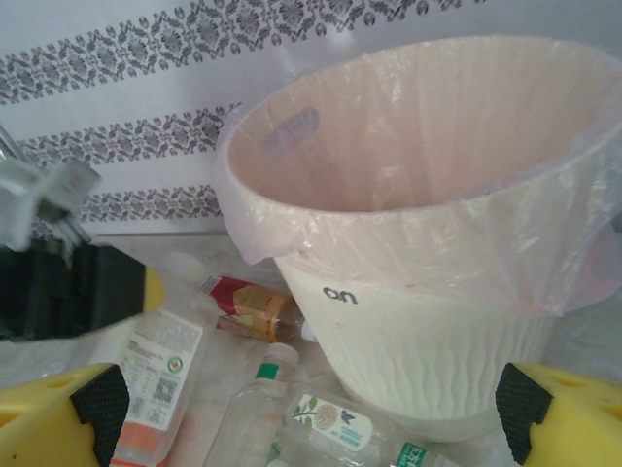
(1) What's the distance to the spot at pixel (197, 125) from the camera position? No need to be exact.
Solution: 24 inches.
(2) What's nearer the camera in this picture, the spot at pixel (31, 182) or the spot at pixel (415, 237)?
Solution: The spot at pixel (415, 237).
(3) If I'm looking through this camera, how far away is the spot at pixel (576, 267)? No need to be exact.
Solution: 8 inches.
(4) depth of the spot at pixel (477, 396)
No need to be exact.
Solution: 12 inches.
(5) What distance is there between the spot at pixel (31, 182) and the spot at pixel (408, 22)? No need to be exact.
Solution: 16 inches.
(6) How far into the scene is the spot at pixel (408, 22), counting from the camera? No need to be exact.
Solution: 17 inches.
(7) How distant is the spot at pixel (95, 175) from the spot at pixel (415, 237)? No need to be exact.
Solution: 10 inches.
